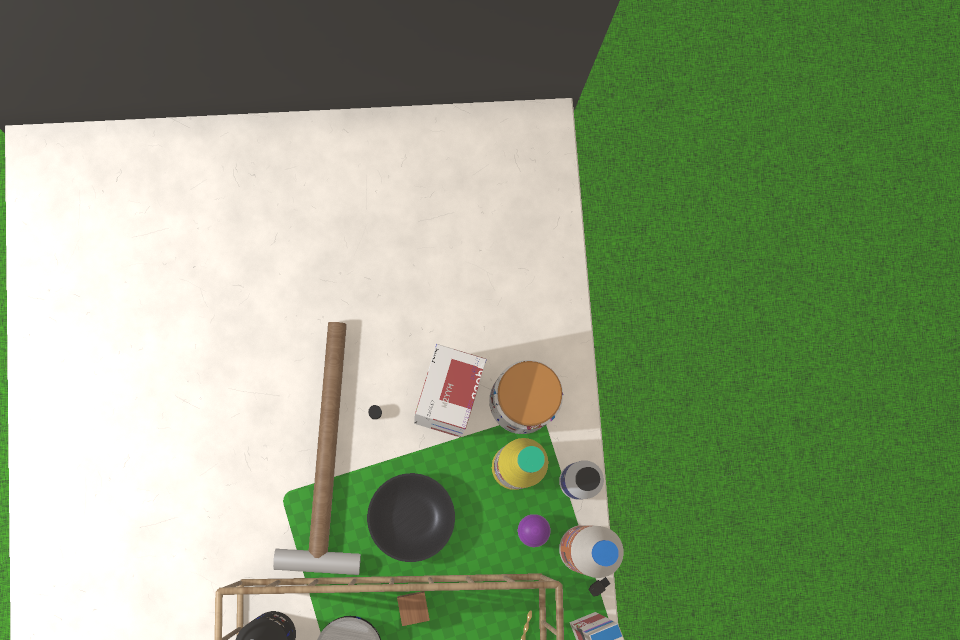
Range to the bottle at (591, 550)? ~4.7 feet
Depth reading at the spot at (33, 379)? ~5.2 feet
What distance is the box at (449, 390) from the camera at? ~4.8 feet
